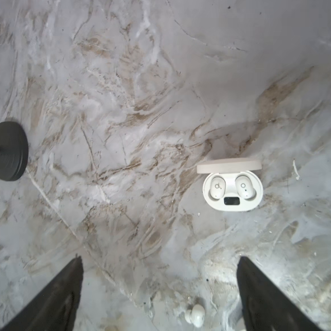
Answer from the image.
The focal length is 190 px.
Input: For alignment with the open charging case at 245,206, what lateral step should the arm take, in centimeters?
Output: Right by 9.0 centimeters
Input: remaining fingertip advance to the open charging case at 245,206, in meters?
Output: 0.091 meters
